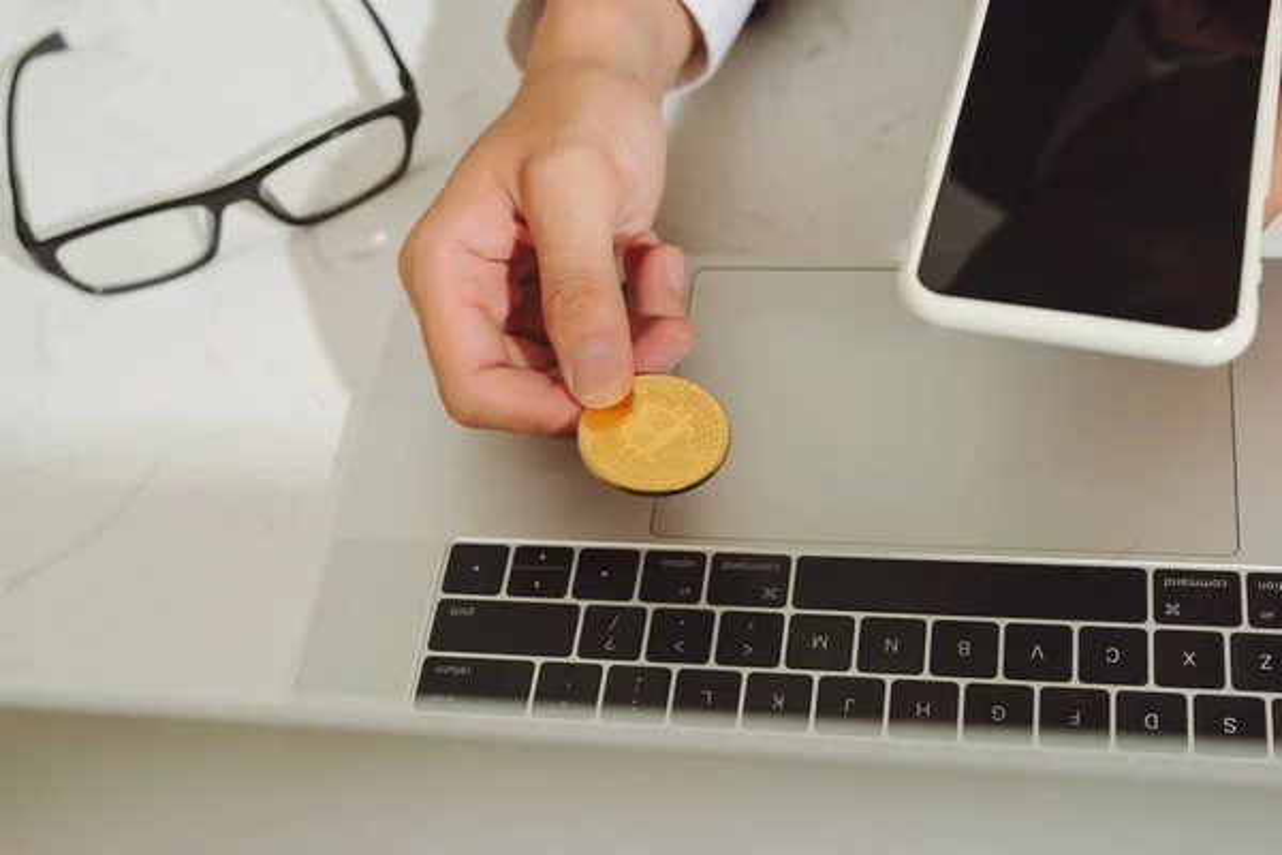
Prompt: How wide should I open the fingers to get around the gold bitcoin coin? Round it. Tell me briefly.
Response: I'd say 4 cm.

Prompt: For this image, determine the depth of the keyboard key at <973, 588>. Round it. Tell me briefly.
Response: Maybe 48 cm.

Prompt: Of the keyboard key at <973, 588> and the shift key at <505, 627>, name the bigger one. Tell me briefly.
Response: The keyboard key is the larger one.

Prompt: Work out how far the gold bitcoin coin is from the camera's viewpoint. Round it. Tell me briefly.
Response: I'd say 51 cm.

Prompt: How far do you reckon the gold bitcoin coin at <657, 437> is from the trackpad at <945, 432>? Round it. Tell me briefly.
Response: Close to 8 cm.

